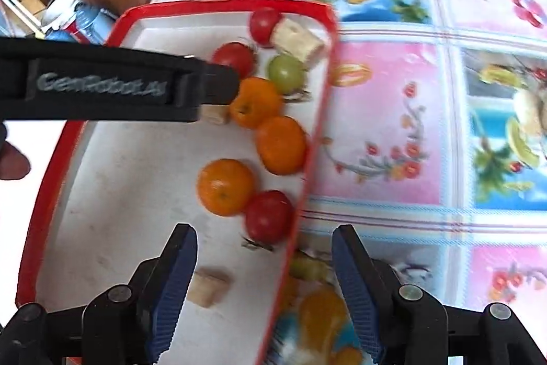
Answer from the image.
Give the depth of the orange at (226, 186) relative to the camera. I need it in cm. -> 18.6
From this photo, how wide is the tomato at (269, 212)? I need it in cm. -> 2.7
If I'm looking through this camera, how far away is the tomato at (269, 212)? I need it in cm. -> 17.8
